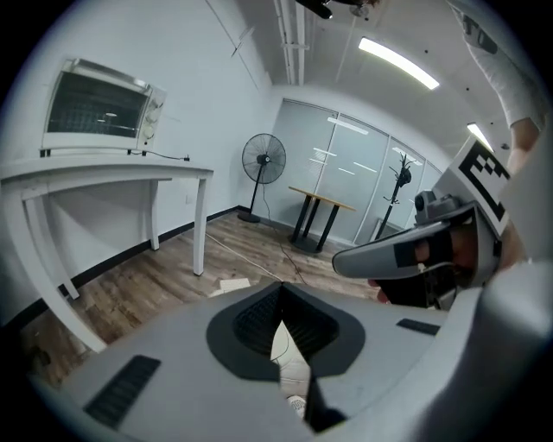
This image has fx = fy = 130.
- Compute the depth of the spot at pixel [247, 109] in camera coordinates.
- Maybe 1.511m.
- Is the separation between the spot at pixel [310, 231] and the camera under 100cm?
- no
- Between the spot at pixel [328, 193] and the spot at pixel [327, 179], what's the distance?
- I'd say 0.250m.
